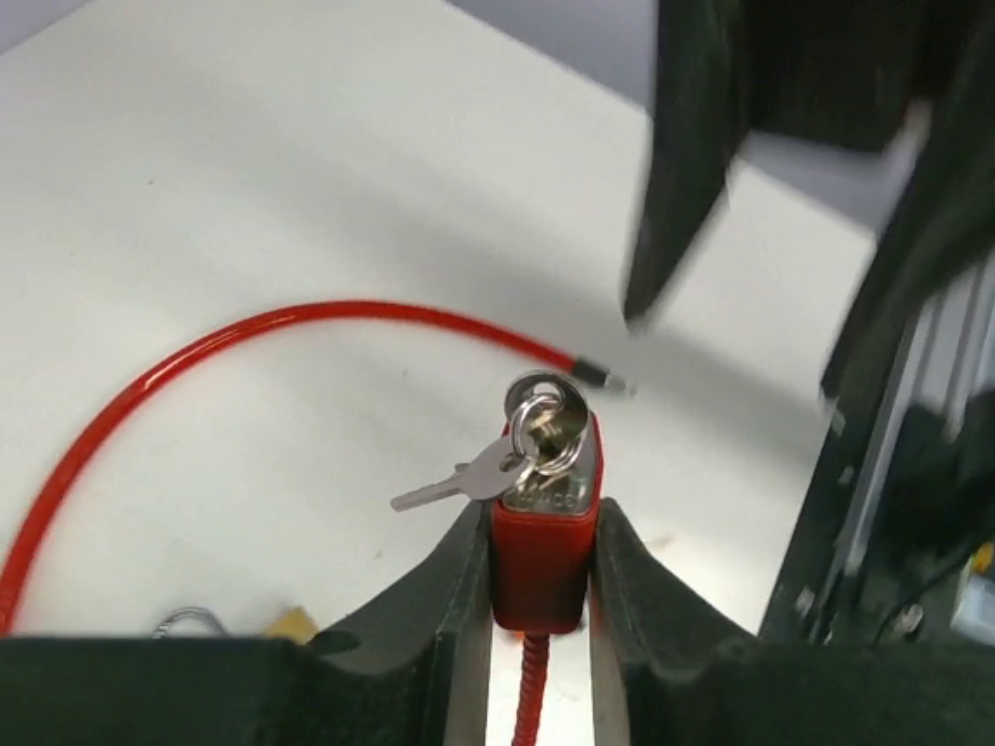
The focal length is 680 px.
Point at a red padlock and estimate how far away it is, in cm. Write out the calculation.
Position in the image: (545, 528)
Edges: (494, 517), (595, 526)
Span in the image = √((595 - 494)² + (526 - 517)²) = 101 px
Actual span ≈ 1.7 cm
Depth = focal length × actual span / span in the image = 680 × 1.7 / 101 = 11.4 cm
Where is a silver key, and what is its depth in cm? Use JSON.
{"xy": [482, 477], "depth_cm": 11.5}
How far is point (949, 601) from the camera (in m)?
0.472
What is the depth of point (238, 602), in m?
0.386
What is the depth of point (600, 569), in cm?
10.5
